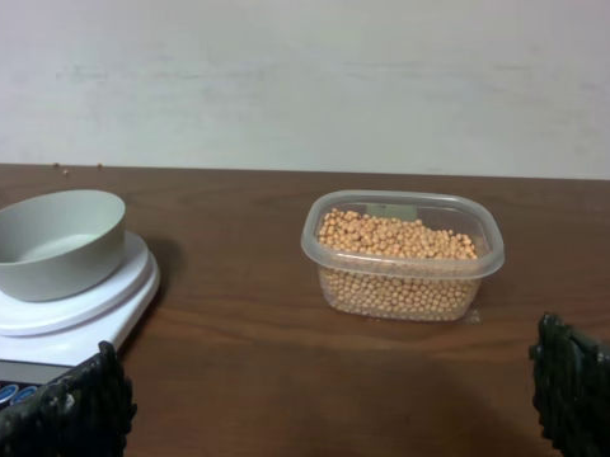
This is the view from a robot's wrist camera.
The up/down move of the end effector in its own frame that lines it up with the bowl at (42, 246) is 4.1 inches down.
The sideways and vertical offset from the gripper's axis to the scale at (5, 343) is 9.2 inches to the left and 5.3 inches down.
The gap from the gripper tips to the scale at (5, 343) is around 12.5 inches.
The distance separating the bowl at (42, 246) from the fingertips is 15.0 inches.
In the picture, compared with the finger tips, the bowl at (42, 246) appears higher.
